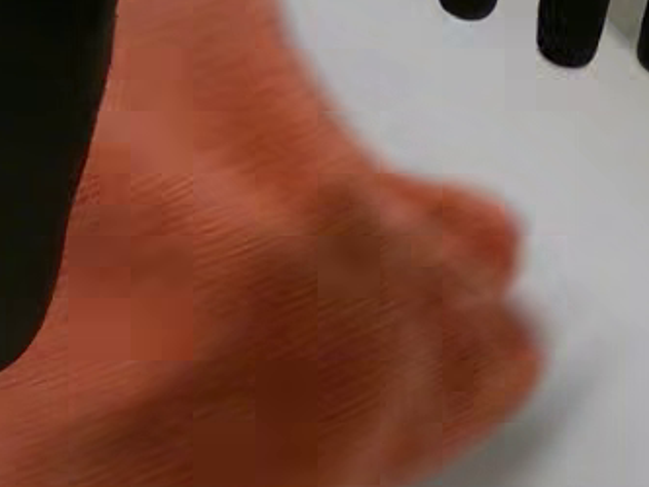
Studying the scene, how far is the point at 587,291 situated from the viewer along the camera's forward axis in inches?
13.36

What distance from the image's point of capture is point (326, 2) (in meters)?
0.453

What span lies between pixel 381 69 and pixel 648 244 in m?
0.172

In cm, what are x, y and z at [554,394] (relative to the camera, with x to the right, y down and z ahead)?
(8.9, 5.8, 28.6)

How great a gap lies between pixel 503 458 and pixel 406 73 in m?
0.245

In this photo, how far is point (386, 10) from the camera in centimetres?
47.4

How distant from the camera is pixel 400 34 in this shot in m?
0.461

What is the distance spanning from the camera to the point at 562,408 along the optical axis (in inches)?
11.10

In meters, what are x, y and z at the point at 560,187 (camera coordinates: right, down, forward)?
(0.125, -0.030, 0.401)

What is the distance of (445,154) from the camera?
0.387 metres

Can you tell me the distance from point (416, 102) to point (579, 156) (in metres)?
0.103

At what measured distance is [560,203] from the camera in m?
0.389

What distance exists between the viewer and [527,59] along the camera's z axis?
50.2 cm

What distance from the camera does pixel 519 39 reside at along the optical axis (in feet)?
1.701

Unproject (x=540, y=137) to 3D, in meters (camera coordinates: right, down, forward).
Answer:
(0.124, -0.061, 0.434)
